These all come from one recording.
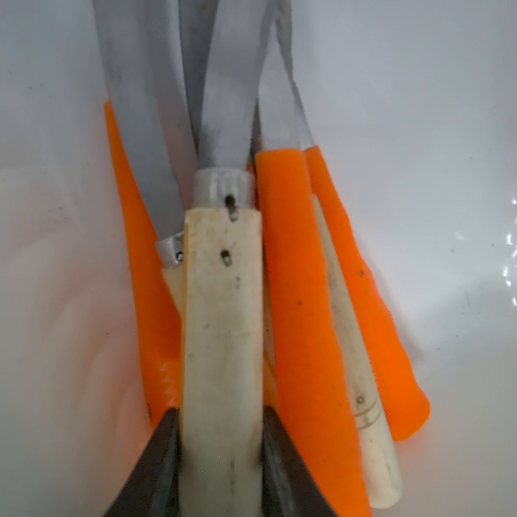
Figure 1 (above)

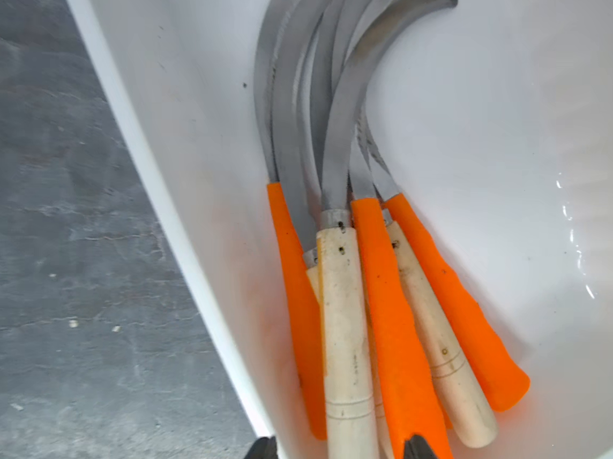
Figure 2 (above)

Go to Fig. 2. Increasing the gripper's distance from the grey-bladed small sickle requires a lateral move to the left.
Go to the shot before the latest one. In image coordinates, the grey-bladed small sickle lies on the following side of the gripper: left.
